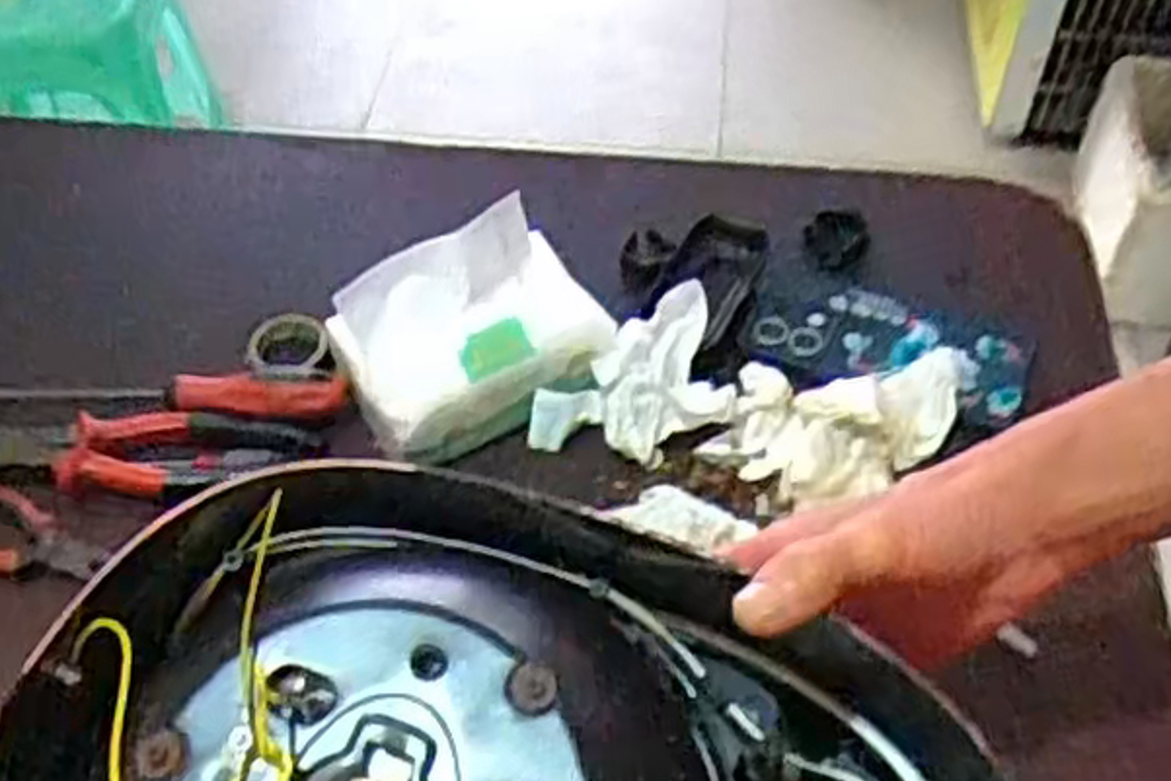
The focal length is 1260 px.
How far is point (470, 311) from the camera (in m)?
0.66
